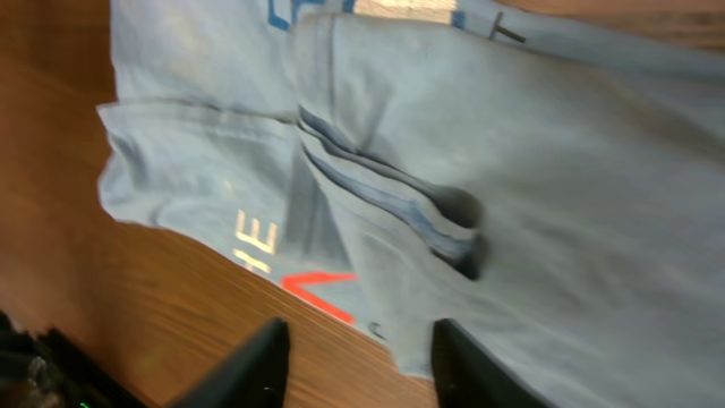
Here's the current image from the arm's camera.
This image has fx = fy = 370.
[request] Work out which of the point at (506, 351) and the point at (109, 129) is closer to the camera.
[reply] The point at (506, 351)
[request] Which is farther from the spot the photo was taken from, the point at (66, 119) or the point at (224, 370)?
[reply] The point at (66, 119)
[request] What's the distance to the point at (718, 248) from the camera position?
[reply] About 0.136 metres
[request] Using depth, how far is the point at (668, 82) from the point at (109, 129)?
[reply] About 0.329 metres
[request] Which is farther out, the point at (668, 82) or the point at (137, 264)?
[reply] The point at (137, 264)
